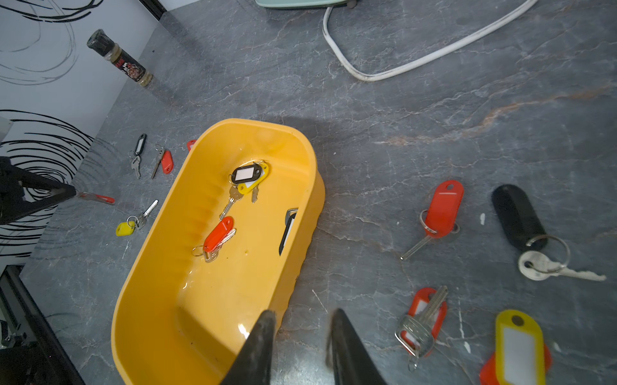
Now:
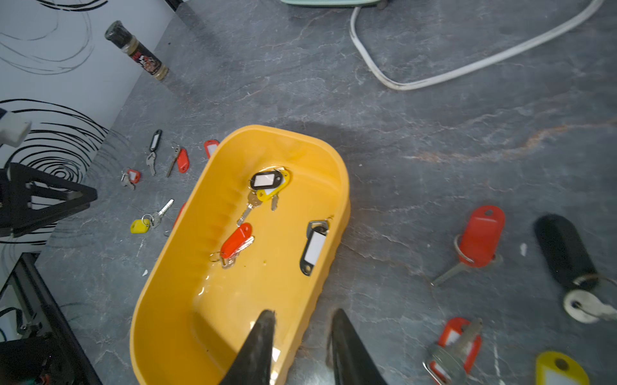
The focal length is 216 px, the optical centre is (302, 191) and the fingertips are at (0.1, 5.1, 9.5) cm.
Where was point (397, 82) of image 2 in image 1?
[366, 73]
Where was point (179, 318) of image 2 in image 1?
[163, 314]
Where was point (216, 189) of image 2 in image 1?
[196, 184]
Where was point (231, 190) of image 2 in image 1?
[212, 185]
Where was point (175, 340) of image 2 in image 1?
[159, 335]
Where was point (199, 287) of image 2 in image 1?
[183, 282]
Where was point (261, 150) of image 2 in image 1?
[241, 145]
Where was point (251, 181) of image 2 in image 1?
[232, 175]
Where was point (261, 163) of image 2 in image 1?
[241, 157]
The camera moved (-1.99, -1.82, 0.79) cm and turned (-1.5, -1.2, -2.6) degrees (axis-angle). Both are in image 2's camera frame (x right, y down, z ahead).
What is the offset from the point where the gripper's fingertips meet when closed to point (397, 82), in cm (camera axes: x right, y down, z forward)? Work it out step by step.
In image 1: (366, 73)
Lens distortion: small
With the camera's turn undone = (366, 73) rotated by (1.5, 1.2, 2.6) degrees = (377, 68)
Parallax in x = 377 - 397 = -20 px
Pixels from centre = 377 - 302 = 75 px
Depth = (focal length * move right - pixels from centre * move ahead) / parallax = (216 * (-1.99) - 75 * 0.79) / (-20) = (-429.84 - 59.25) / (-20) = -489.09 / (-20) = 24.5 cm
Right of the camera: about 10.8 cm
Down from the camera: about -11.5 cm
From the fingertips = (right, down, depth) - fingertips = (10.8, -11.5, 24.5) - (0.1, 5.1, 9.5) = (10.7, -16.6, 15.0) cm
Is that point where the fingertips would close? no
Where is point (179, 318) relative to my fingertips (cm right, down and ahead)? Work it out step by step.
In image 1: (163, 314)
Lens distortion: small
With the camera's turn undone = (163, 314) rotated by (1.5, 1.2, 2.6) degrees = (166, 299)
Parallax in y = 299 - 318 = -19 px
Pixels from centre = 299 - 191 = 108 px
Depth = (focal length * move down - pixels from centre * move ahead) / parallax = (216 * (-1.82) - 108 * 0.79) / (-19) = (-393.12 - 85.32) / (-19) = -478.44 / (-19) = 25.2 cm
Right of the camera: about -14.3 cm
Down from the camera: about 13.8 cm
From the fingertips = (right, down, depth) - fingertips = (-14.3, 13.8, 25.2) - (0.1, 5.1, 9.5) = (-14.4, 8.7, 15.7) cm
Is that point where the fingertips would close? no
